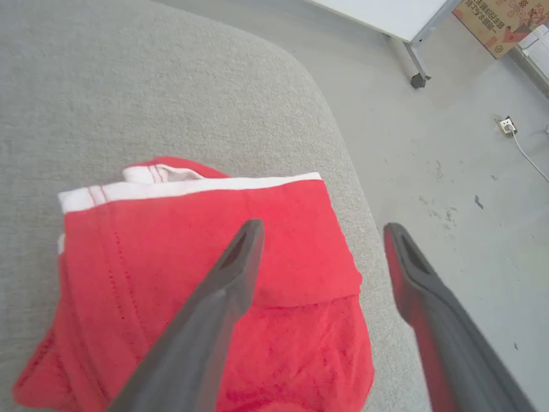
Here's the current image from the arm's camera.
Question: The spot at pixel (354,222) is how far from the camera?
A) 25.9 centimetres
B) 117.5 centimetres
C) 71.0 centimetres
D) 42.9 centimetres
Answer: A

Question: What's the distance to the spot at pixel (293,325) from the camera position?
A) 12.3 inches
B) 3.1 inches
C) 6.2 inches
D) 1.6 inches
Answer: C

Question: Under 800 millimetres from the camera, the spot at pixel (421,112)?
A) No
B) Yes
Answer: A

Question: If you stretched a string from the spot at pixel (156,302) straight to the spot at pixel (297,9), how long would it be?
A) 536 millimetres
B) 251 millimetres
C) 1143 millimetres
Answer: C

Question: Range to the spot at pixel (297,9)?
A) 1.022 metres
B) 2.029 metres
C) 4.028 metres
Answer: A

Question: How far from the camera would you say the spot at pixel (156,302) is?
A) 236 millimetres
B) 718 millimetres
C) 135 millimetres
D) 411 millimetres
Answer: C

